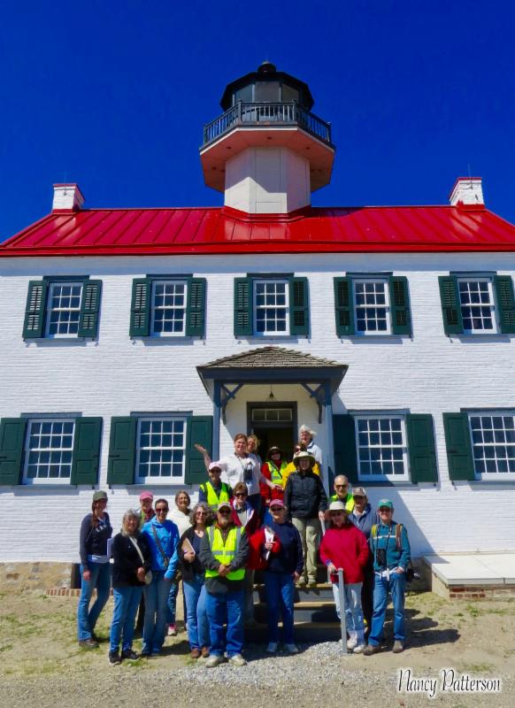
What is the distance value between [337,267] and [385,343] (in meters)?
2.19

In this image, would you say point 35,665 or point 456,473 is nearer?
point 35,665

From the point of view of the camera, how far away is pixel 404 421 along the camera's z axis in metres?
10.9

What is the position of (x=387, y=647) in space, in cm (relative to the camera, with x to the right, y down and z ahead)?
(155, 350, 596)

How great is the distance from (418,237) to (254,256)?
170 inches

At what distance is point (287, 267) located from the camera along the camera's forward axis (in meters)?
12.0

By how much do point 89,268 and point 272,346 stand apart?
4.84m

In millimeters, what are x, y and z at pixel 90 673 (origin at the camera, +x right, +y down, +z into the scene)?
(-1844, 3527, 5520)

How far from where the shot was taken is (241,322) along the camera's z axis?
11547mm

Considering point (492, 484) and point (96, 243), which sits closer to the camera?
point (492, 484)

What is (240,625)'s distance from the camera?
561 cm

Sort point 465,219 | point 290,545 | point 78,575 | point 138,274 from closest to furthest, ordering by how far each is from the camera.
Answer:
1. point 290,545
2. point 78,575
3. point 138,274
4. point 465,219

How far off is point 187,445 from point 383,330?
5.22 metres

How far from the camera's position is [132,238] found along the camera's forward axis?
12.9 m

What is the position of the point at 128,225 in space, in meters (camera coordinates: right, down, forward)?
(-3.66, -3.66, 14.18)

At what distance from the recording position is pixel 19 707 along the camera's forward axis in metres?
4.80

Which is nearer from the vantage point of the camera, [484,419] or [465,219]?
[484,419]

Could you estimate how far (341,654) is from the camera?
18.9ft

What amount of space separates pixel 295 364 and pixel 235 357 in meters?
1.27

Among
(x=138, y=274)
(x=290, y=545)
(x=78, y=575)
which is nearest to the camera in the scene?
(x=290, y=545)

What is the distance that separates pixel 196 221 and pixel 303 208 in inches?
140

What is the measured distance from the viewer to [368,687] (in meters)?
5.02

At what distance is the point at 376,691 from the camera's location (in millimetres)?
4934
